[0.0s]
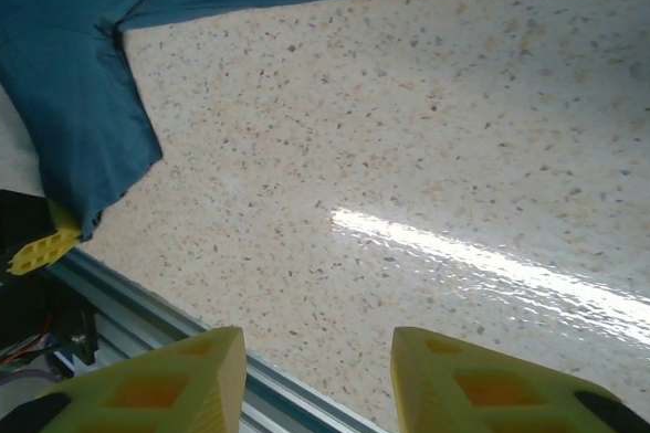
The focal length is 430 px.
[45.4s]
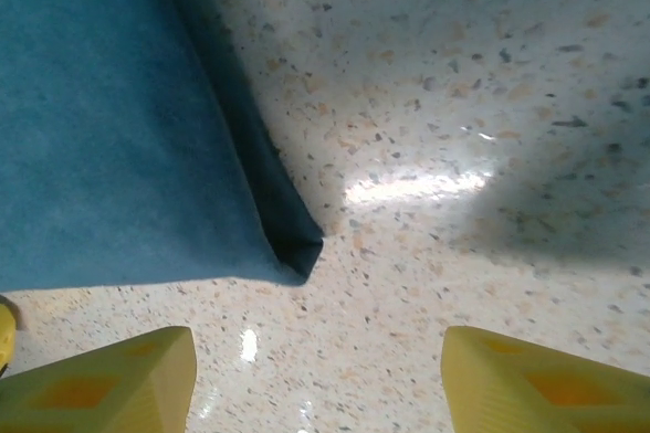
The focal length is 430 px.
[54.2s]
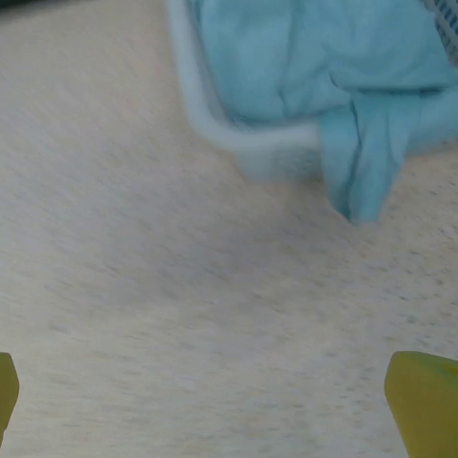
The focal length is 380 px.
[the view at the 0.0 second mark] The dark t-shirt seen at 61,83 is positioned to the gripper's left.
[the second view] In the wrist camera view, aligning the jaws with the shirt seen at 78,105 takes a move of 5.8 centimetres left and 4.4 centimetres up.
